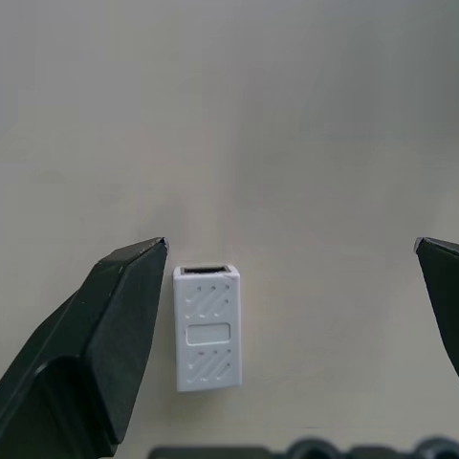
### What size is the white coupler along its longest edge?
Roughly 3.8 cm

### Give your best guess for how wide the white coupler is.
Roughly 2.0 cm

### Estimate how far from the lens the white coupler is.
Roughly 11.8 cm

